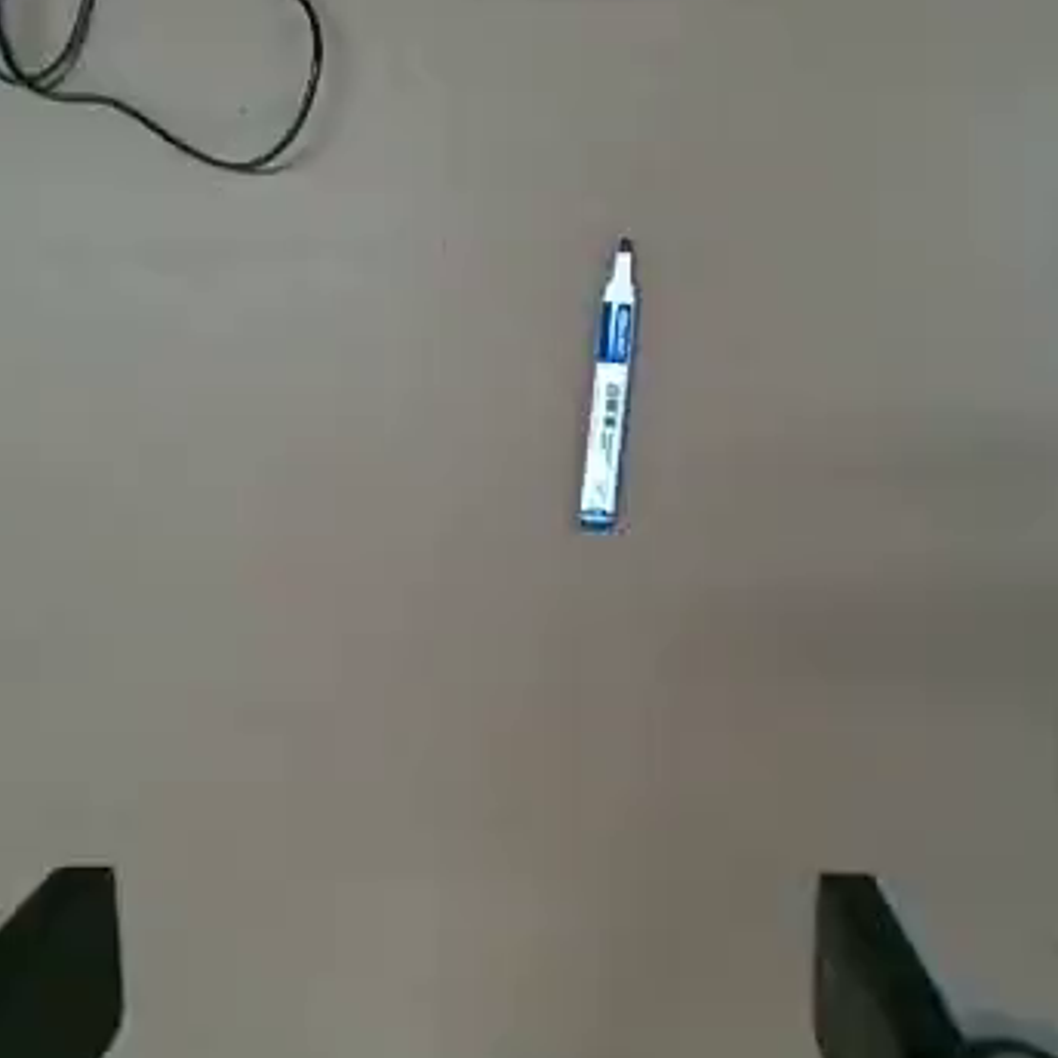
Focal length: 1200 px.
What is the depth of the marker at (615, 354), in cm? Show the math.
Physical size ≈ 13.7 cm
Opposite edges: (597, 531), (627, 241)
Size in pixels = √((627 - 597)² + (531 - 241)²) = 292 px
Depth = focal length × physical size / size in pixels = 1200 × 13.7 / 292 = 56.3 cm
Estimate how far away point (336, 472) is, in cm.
58.3
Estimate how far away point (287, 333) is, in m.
0.575
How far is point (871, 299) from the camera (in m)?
0.558
